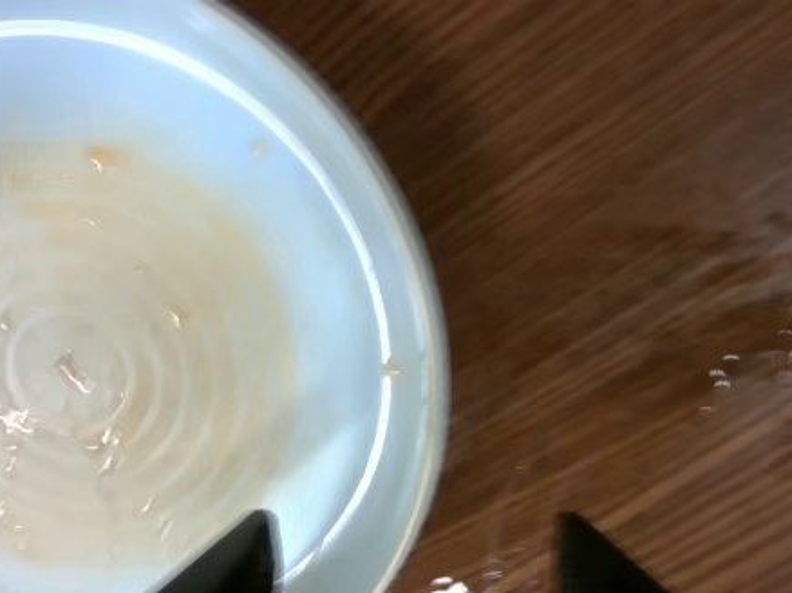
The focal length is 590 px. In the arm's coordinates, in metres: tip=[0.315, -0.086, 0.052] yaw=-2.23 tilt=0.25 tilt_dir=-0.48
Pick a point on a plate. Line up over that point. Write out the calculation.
Plate: pixel (145, 340)
Where the gripper would land: (427, 413)
Error right in the picture: about -0.077 m
Error up in the picture: about 0.018 m
Picture right, in the arm's axes = (cos(yaw), sin(yaw)) = (cos(-2.23), sin(-2.23)) = (-0.612, -0.790)
Picture up, in the arm's axes = (-sin(yaw), cos(yaw)) = (0.790, -0.612)
Move = error right * picture right + error up * picture up = -0.077 * (-0.612, -0.790) + 0.018 * (0.790, -0.612) = (0.061, 0.050) m
New position = tip + move = (0.315, -0.086) + (0.061, 0.050) = (0.376, -0.036) m
Distance to move = sqrt(0.061^2 + 0.050^2) = 0.079 m
Lined up before the move (within 0.02 m)? 0.079 >= 0.02, so no
